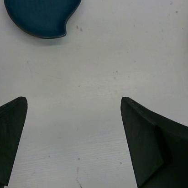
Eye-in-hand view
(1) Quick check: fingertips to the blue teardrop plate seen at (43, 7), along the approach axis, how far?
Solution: 27 cm
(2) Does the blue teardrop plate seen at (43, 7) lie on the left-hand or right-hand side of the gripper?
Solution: Left
